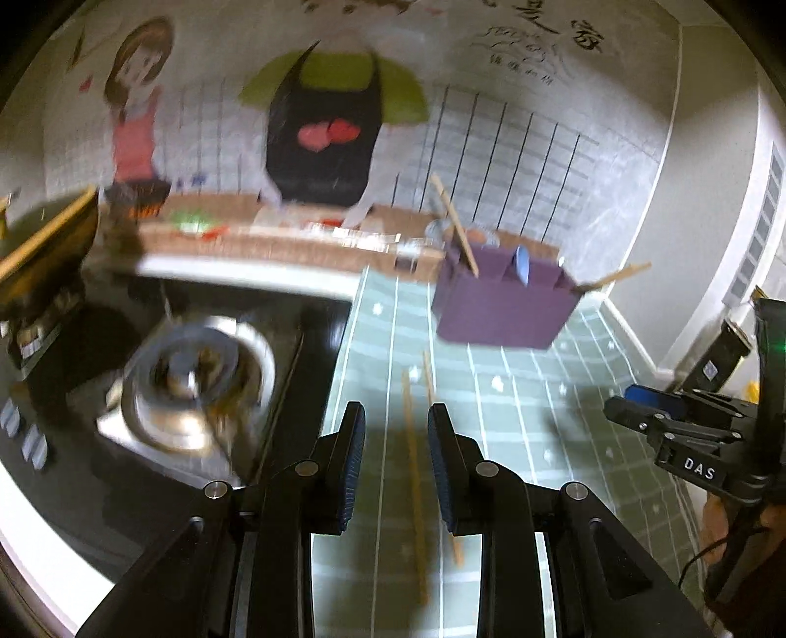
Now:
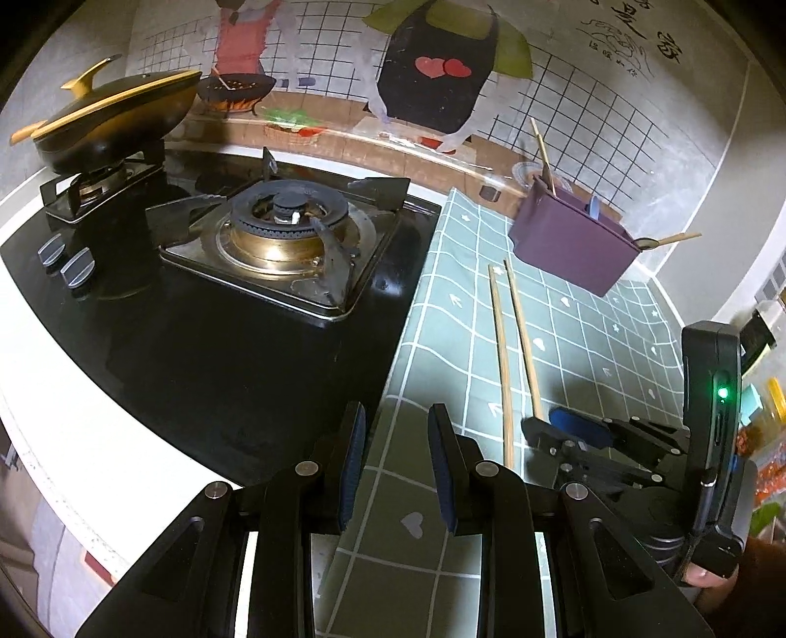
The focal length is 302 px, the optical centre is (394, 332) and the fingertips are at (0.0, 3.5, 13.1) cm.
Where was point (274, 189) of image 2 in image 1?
[172, 342]
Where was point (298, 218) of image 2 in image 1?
[194, 378]
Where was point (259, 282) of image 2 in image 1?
[176, 457]
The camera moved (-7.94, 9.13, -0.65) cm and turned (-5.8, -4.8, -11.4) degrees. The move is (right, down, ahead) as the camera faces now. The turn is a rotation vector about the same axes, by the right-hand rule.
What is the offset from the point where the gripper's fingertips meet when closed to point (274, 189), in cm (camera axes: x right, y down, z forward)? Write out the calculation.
Match in image 1: (172, 342)
Lens distortion: too large to triangulate
Depth by eye: about 27.6 cm
Right of the camera: about -12.7 cm
Down from the camera: about -15.1 cm
From the fingertips = (right, down, depth) - fingertips = (-12.7, -15.1, 27.6) - (0.0, 3.5, 13.1) = (-12.7, -18.6, 14.5) cm
Between the fingers? no
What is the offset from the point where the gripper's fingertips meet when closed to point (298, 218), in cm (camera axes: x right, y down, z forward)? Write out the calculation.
Match in image 1: (194, 378)
Lens distortion: too large to triangulate
Depth by eye: about 25.5 cm
Right of the camera: about -8.8 cm
Down from the camera: about -10.5 cm
From the fingertips = (right, down, depth) - fingertips = (-8.8, -10.5, 25.5) - (0.0, 3.5, 13.1) = (-8.8, -14.0, 12.4) cm
Between the fingers? no
